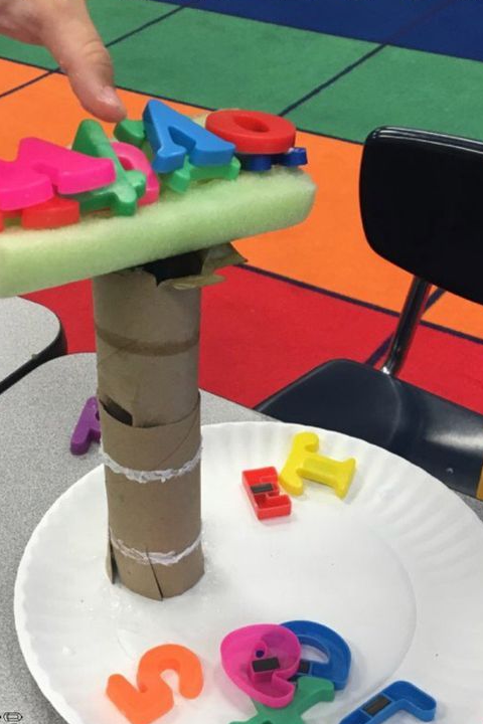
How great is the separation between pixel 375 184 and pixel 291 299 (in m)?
0.80

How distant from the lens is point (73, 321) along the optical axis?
1.81 meters

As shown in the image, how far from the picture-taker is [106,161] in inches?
19.8

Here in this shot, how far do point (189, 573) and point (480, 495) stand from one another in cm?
35

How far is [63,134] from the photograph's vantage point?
229cm

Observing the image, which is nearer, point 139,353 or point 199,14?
point 139,353

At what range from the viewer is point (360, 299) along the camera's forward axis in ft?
6.14

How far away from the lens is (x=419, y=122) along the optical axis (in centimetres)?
234

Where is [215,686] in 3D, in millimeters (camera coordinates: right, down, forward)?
(-15, 184, 584)

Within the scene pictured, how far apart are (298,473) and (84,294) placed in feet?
4.04

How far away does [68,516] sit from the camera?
68 centimetres

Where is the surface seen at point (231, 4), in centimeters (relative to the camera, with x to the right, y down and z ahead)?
(-3, -107, 307)

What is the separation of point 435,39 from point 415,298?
1.84 metres

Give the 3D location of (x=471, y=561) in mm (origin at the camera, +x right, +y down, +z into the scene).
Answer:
(145, 126, 648)

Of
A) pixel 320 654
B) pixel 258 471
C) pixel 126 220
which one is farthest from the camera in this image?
pixel 258 471

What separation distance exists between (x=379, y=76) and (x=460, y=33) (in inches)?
16.4

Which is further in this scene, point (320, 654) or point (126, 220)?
point (320, 654)

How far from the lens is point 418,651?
1.99ft

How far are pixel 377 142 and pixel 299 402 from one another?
28cm

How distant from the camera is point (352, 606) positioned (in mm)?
631

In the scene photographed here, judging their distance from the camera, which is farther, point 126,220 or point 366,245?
point 366,245

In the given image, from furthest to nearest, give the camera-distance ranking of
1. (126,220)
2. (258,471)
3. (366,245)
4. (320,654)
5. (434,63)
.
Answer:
1. (434,63)
2. (366,245)
3. (258,471)
4. (320,654)
5. (126,220)

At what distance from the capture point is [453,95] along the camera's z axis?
2478 millimetres
